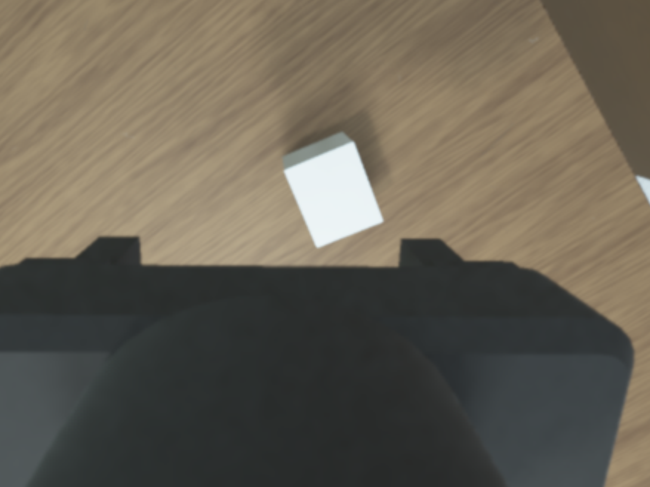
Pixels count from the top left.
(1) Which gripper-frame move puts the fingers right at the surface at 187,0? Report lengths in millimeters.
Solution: 53 left; 114 up; 162 forward
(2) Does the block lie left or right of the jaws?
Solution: right
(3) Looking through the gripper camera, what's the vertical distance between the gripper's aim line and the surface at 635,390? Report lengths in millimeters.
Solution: 190 down
